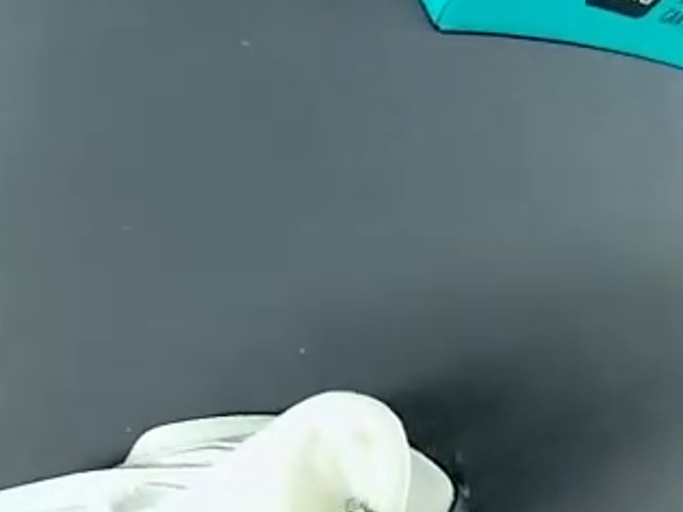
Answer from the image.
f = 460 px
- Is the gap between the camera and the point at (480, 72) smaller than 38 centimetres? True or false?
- True.
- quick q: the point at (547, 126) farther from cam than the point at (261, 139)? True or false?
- True.
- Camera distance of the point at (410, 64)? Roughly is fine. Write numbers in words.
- Twenty-three centimetres.
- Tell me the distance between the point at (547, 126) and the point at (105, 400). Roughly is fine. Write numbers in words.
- Twenty-six centimetres.
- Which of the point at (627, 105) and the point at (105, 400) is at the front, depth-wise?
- The point at (105, 400).
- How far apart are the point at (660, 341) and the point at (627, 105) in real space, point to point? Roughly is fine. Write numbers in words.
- Sixteen centimetres.
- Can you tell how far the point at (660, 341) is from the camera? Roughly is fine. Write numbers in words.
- Twenty-one centimetres.
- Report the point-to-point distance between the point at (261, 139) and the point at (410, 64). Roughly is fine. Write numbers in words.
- Nine centimetres.
